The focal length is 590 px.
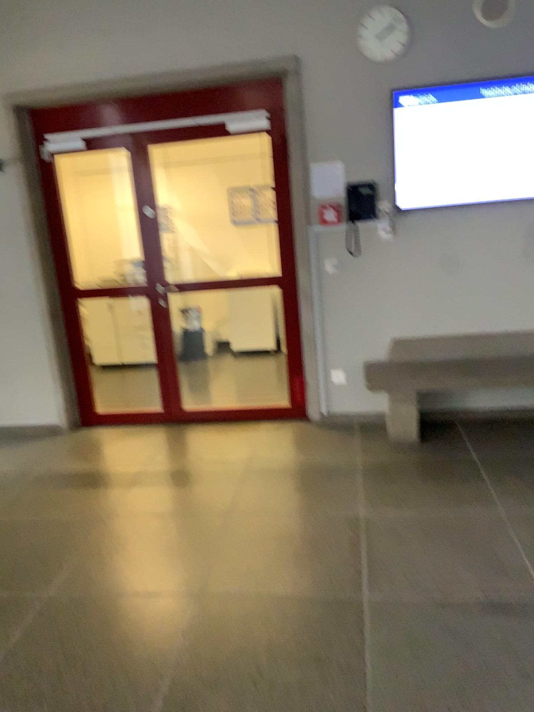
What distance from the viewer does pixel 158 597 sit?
2529 mm

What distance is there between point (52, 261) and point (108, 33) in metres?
1.61

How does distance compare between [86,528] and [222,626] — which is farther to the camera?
[86,528]

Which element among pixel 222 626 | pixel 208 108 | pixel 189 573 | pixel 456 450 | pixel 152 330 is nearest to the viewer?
pixel 222 626

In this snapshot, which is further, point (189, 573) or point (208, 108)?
point (208, 108)

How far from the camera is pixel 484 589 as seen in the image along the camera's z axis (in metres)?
2.40

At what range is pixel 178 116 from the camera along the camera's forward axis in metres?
4.04

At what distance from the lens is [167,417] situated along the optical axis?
14.9 feet

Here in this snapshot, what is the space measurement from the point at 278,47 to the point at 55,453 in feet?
10.3

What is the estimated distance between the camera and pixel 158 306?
14.5 feet

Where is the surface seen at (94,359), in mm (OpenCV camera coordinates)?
(-1398, 87, 4844)

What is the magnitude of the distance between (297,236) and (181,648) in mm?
2744

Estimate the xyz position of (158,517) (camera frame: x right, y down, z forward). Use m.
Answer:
(-0.58, 0.91, 3.20)

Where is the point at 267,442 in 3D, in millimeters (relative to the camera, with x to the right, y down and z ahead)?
(8, 659, 4156)

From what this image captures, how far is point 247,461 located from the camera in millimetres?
3811

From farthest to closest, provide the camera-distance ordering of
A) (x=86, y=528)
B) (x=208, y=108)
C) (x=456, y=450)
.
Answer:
(x=208, y=108)
(x=456, y=450)
(x=86, y=528)

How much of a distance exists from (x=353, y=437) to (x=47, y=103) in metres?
3.16

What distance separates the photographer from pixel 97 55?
399 cm

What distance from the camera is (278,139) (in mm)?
4016

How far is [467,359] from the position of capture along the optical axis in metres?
3.84

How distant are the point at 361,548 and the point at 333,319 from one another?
5.96ft

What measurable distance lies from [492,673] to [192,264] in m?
3.27

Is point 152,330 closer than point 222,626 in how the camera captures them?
No
